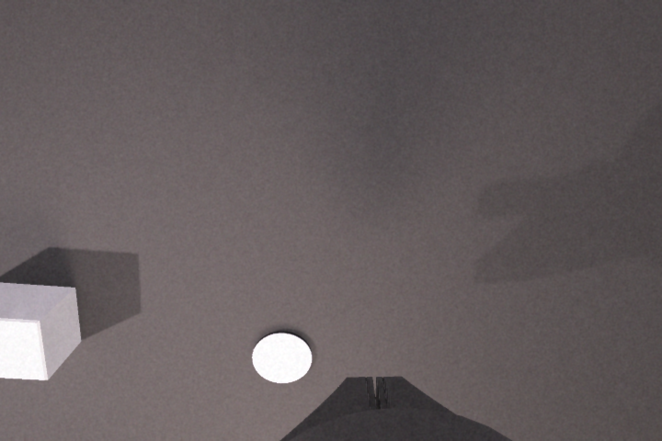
Q1. In this wrist-cam shot, is the block on the left or the right side of the fingers?
A1. left

Q2. In this wrist-cam shot, is the coin on the left or the right side of the fingers?
A2. left

Q3. In this wrist-cam shot, is the spot at pixel 657,374 on the left or the right side of the fingers?
A3. right

Q4. In this wrist-cam shot, is the spot at pixel 303,260 on the left or the right side of the fingers?
A4. left

